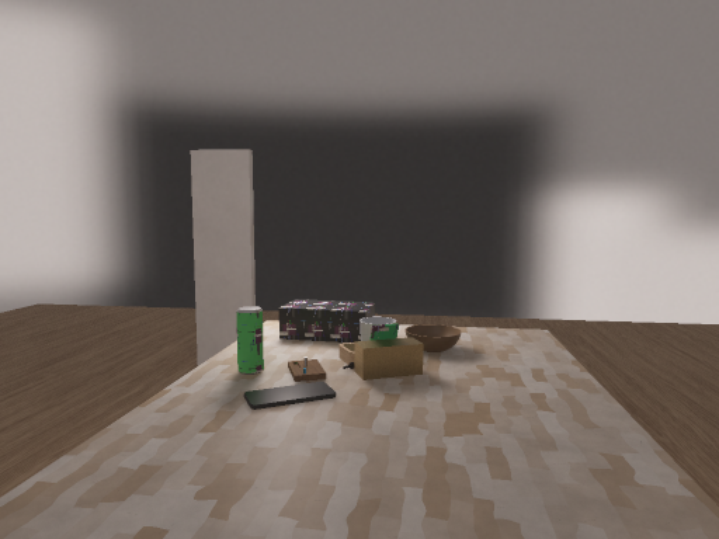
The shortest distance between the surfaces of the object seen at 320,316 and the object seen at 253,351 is 247 millimetres.
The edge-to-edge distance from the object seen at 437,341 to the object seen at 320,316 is 102 millimetres.
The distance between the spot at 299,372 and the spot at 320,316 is 304 millimetres.
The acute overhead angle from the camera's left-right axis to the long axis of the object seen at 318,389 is 23°.
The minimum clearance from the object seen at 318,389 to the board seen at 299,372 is 33 millimetres.
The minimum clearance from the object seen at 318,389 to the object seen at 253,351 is 111 millimetres.
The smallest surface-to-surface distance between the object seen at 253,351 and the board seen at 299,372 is 52 millimetres.
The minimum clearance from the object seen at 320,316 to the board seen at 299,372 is 198 millimetres.
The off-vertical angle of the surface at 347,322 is 0°.
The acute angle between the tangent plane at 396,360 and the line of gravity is 0°.
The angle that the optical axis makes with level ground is 6°.
